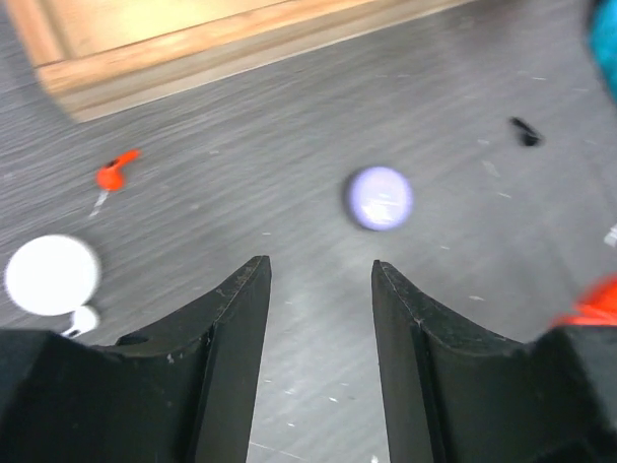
**Which way, and how far, should the hand shift sideways to be centered on the white disc? A rough figure will do.**
Should be 0.16 meters left.

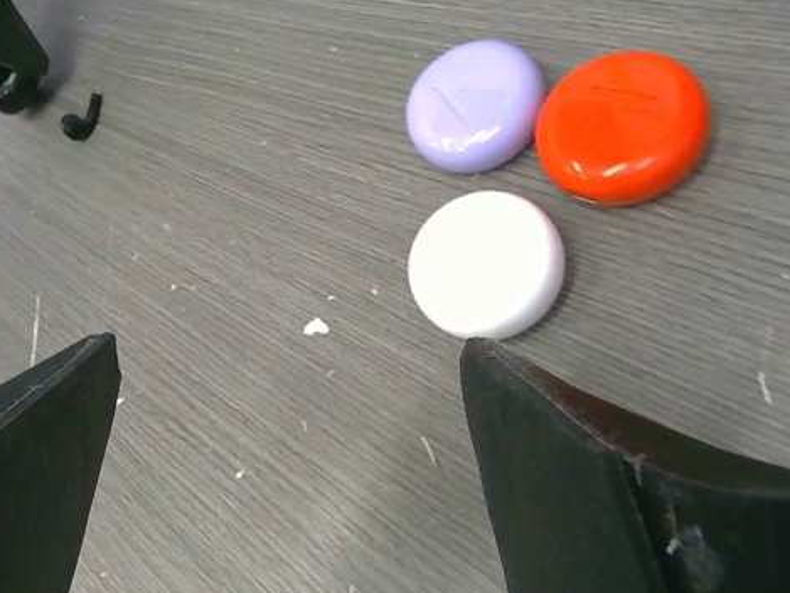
**Which way, and how far, should the hand shift sideways to be centered on the black earbud? A rough figure will do.**
Should be 0.13 meters left.

